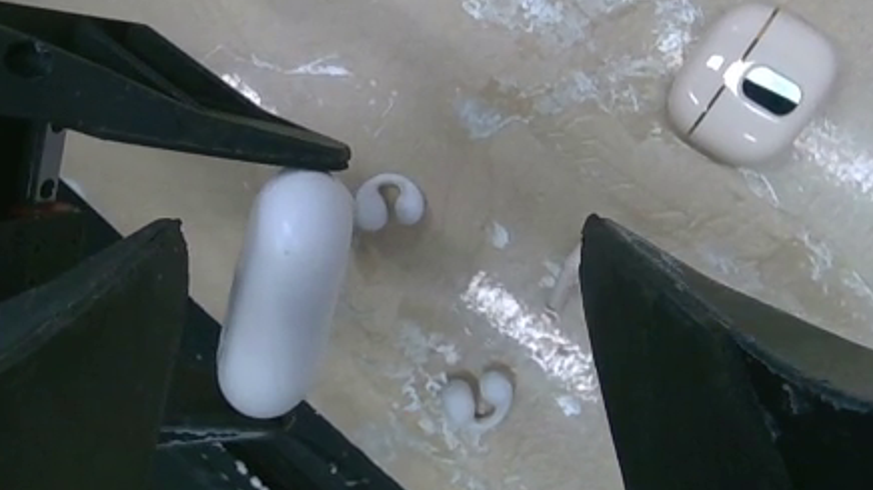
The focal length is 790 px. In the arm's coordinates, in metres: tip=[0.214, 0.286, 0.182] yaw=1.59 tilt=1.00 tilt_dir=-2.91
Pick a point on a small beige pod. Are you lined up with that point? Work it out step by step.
Small beige pod: pixel (751, 85)
Going straight down, the gripper lands at: (519, 222)
Offset right in the image ≈ 0.084 m
Offset up in the image ≈ 0.046 m
Image right, in the arm's axes = (cos(yaw), sin(yaw)) = (cos(1.59), sin(1.59)) = (-0.019, 1.000)
Image up, in the arm's axes = (-sin(yaw), cos(yaw)) = (-1.000, -0.019)
Move = offset right · image right + offset up · image up = 0.084 · (-0.019, 1.000) + 0.046 · (-1.000, -0.019) = (-0.048, 0.083) m
Target = tip + move = (0.214, 0.286) + (-0.048, 0.083) = (0.166, 0.369) m
Distance to move = √((-0.048)² + 0.083²) = 0.096 m
Lined up (within 0.02 m)? 0.096 ≥ 0.02, so no
